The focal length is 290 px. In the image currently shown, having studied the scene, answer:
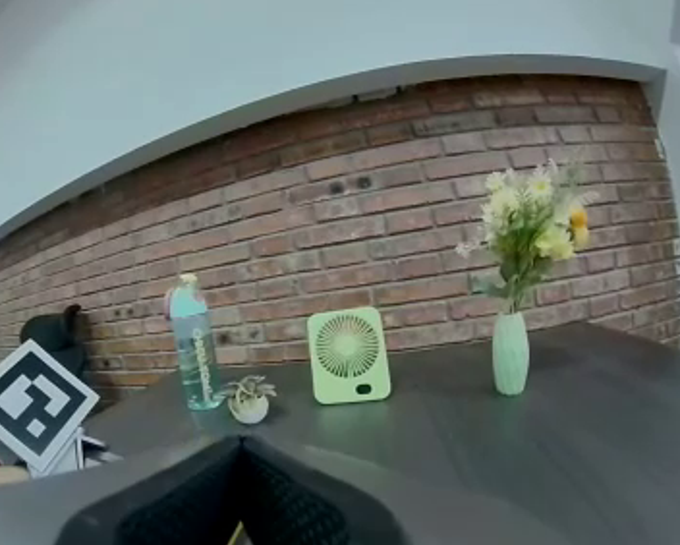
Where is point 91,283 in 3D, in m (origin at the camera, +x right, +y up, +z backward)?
(-0.865, -0.022, -0.785)

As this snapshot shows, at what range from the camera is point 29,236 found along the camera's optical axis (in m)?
0.795

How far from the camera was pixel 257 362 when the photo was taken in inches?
30.22

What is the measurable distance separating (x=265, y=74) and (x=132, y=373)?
3.289 ft

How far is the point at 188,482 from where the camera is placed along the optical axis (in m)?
0.061

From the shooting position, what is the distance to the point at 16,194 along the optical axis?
660 millimetres

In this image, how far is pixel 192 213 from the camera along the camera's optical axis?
77.4 cm

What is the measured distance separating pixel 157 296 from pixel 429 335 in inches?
31.34

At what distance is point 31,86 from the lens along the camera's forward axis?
65.5 cm

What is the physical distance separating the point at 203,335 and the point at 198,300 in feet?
0.224

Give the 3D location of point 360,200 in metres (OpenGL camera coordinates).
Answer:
(0.055, 0.184, -0.760)

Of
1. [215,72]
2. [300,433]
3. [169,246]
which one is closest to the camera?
[300,433]

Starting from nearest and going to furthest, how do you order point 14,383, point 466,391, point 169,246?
1. point 14,383
2. point 466,391
3. point 169,246

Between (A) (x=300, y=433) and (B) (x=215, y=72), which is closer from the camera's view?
(A) (x=300, y=433)

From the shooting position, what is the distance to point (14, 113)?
2.158 ft

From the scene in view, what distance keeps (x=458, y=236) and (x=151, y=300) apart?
89.9 cm

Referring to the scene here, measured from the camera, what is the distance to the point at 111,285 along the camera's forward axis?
0.782 metres

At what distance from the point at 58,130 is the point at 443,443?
1326 mm

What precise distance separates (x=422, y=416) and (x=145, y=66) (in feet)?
3.580

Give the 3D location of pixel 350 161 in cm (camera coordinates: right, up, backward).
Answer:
(3.5, 28.7, -76.0)

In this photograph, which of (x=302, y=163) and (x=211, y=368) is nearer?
(x=211, y=368)

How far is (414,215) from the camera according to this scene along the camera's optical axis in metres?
0.756
